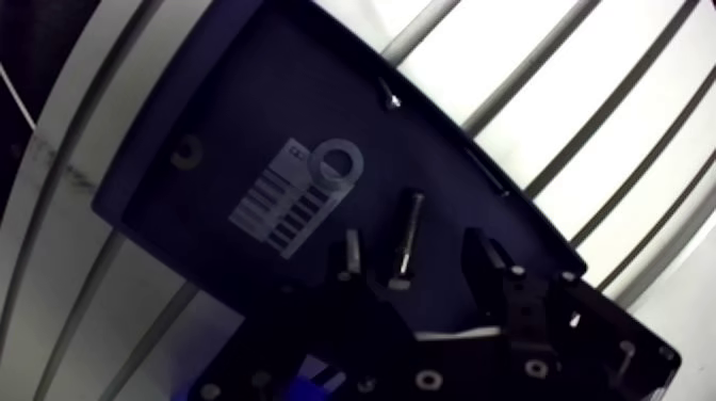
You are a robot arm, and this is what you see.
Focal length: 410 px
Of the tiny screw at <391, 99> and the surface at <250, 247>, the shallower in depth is the tiny screw at <391, 99>.
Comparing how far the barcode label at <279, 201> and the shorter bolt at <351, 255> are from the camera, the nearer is the shorter bolt.
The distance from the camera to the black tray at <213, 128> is 17.1 cm.
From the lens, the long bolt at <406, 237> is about 18.5 cm away.
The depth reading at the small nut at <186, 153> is 17.3 cm.
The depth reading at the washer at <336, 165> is 18.0 cm.
